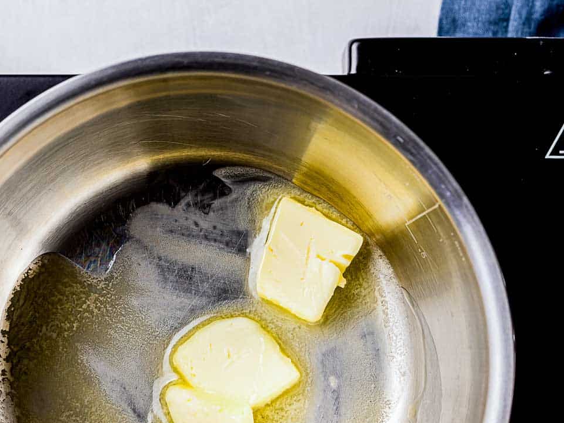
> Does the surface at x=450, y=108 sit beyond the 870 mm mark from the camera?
Nope
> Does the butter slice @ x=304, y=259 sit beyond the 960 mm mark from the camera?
Nope
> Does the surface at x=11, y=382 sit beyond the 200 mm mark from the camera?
Yep
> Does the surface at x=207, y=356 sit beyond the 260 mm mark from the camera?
Yep
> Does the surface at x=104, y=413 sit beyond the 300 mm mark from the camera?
Yep
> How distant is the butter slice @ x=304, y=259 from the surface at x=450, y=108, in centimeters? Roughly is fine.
6 cm
